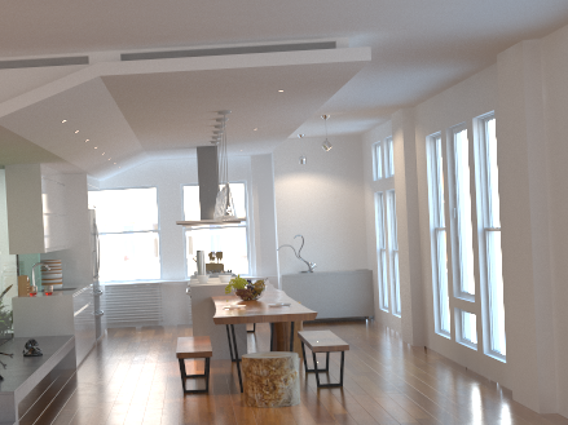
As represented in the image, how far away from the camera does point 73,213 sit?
14817 mm

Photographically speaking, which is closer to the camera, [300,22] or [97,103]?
[300,22]

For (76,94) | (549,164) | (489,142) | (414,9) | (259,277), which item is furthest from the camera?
(259,277)

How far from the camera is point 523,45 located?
8.60 m

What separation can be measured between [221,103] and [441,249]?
12.1ft

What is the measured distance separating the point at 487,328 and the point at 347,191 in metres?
6.74

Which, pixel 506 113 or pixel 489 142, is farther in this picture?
pixel 489 142

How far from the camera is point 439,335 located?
491 inches

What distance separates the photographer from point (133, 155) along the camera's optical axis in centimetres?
1513

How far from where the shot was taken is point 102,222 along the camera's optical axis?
17.6 metres

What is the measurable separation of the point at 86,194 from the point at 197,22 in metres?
8.25

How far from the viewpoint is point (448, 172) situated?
11719mm

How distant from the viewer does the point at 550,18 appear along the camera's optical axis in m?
7.70

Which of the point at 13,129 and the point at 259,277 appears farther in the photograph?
the point at 259,277

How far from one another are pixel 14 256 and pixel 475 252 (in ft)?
16.9

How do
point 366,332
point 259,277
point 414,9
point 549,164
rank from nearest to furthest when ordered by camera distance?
point 414,9 → point 549,164 → point 366,332 → point 259,277

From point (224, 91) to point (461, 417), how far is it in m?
3.02

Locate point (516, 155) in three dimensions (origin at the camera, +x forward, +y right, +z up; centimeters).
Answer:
(886, 172, 42)

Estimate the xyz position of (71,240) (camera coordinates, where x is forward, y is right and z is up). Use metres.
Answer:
(14.82, -2.77, -0.37)

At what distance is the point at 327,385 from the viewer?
10292 millimetres

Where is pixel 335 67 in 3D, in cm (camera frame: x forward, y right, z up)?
(801, 35, 99)

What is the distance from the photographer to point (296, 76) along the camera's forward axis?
8357 mm

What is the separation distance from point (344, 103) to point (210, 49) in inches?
185
